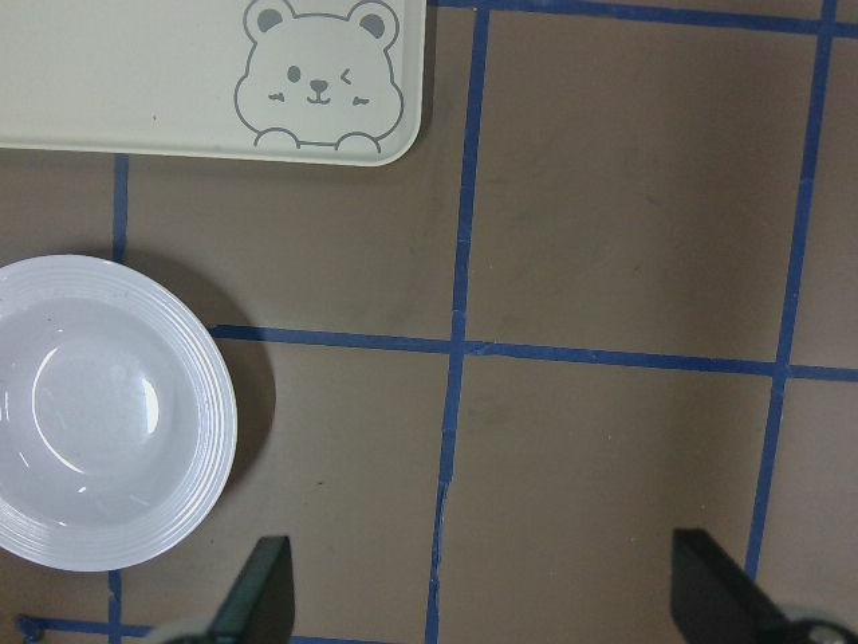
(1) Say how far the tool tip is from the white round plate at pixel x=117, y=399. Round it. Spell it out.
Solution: Thirty-seven centimetres
